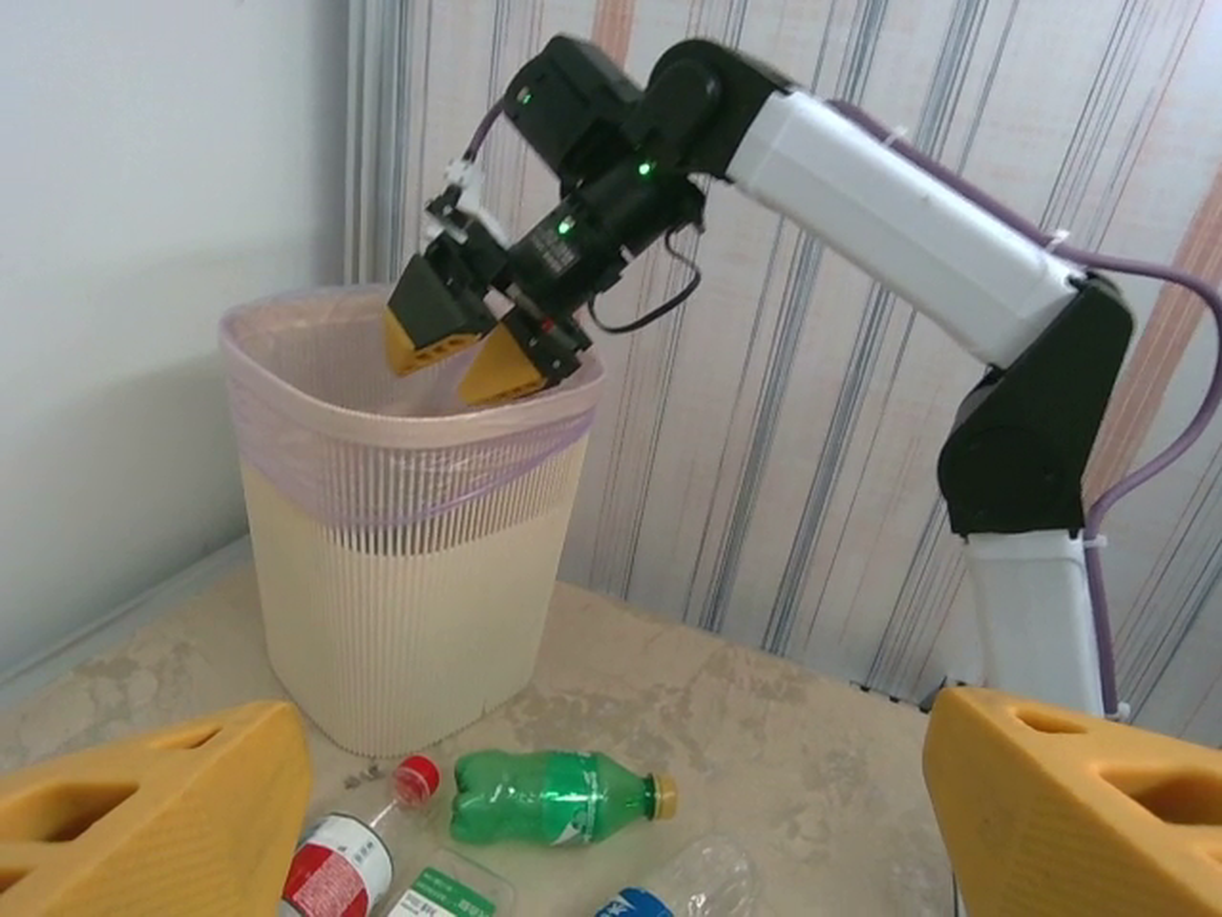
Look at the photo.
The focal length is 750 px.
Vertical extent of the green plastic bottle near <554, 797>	6.0 cm.
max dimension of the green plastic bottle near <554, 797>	15.7 cm.
